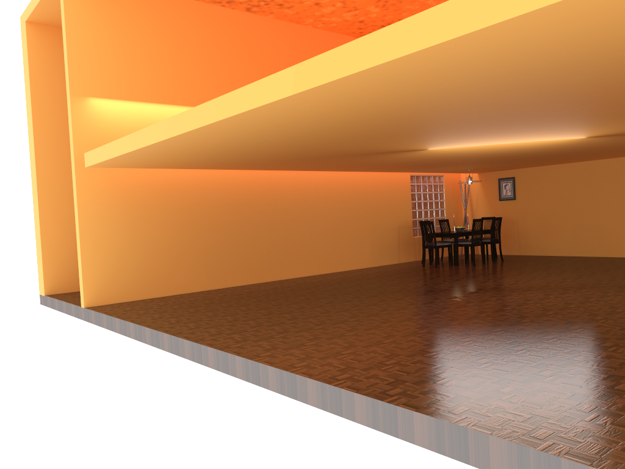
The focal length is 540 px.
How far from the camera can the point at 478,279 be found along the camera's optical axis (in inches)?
294

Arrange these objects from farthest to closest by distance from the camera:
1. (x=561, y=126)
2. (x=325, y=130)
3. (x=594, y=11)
(x=561, y=126)
(x=325, y=130)
(x=594, y=11)

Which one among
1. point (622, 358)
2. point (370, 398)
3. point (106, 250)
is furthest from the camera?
point (106, 250)

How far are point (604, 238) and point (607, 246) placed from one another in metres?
0.15

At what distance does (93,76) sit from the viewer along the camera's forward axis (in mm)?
6900

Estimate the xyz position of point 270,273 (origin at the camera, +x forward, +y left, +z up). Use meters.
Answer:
(8.58, 0.67, -0.61)

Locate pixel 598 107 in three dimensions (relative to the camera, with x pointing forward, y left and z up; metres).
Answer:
(4.24, -2.24, 1.00)

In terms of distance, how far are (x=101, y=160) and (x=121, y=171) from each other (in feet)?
3.85

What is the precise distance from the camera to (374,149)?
20.5 feet

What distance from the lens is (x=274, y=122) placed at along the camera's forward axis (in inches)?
163

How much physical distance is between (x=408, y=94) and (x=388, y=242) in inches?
277

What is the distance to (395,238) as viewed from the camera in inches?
410

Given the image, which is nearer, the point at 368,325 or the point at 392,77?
the point at 392,77

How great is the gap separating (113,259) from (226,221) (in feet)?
5.74

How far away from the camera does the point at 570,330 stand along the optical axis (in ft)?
13.6

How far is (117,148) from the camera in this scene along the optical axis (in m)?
5.55

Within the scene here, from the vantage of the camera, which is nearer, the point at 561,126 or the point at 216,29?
the point at 561,126

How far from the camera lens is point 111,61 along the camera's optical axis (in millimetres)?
7049

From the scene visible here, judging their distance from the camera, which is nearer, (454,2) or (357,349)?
(454,2)

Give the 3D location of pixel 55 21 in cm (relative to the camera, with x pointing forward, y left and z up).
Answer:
(829, 393, 327)

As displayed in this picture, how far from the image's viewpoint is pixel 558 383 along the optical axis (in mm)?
2951

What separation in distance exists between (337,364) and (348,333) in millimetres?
930

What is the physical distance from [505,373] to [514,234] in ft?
27.2
